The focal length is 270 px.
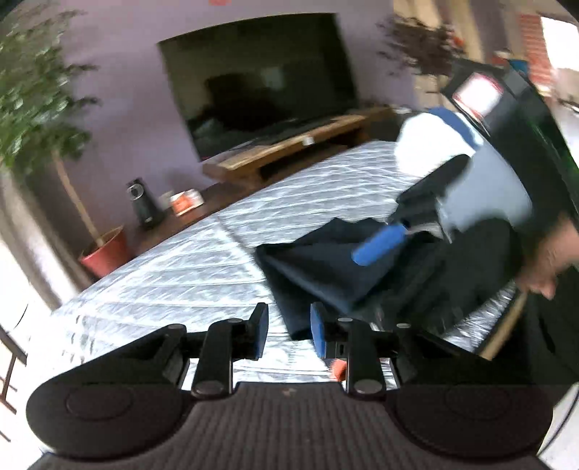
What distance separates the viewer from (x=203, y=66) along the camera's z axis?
99.7cm

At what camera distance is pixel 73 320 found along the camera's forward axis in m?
0.465

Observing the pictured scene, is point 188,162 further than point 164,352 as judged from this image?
Yes

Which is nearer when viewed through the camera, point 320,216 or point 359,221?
point 359,221

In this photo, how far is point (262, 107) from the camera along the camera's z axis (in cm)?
123.1

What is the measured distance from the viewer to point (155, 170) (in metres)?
1.308

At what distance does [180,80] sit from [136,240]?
2.518 feet

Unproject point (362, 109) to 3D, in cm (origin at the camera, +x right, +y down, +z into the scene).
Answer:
(47.1, -86.0, 151.4)

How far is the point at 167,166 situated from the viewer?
133.3 cm

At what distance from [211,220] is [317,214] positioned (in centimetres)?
27.7

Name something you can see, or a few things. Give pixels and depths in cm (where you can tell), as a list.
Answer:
- TV (261, 90): 118.6 cm
- dark navy jacket (326, 268)
- silver quilted table cover (174, 278): 48.8 cm
- wooden bench (300, 148): 124.7 cm

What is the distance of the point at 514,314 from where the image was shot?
215mm

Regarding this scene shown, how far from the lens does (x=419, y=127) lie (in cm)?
49.3

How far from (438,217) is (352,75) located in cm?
161.2

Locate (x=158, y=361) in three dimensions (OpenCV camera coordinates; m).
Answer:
(-0.038, 0.034, 0.068)

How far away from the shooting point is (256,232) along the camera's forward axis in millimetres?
546

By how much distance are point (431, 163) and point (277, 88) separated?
103.5cm

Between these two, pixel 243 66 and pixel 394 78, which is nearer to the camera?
pixel 243 66
